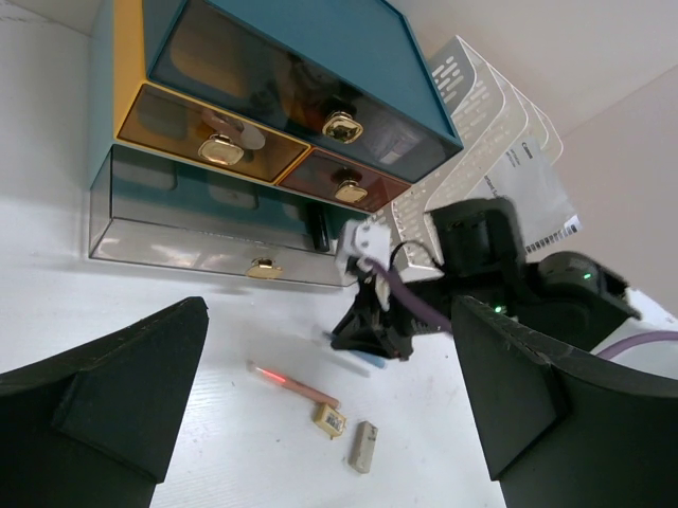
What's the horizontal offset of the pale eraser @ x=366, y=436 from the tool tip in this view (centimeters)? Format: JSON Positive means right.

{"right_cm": 3.4}

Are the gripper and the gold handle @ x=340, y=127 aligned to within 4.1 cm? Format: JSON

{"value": false}

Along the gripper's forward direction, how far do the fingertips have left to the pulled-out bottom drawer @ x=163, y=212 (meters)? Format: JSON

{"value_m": 0.239}

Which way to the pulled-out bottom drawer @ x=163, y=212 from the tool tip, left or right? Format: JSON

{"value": "left"}

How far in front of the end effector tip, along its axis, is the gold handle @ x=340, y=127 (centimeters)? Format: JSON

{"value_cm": 25.5}

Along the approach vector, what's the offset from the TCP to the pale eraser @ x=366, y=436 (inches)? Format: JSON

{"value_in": 2.4}

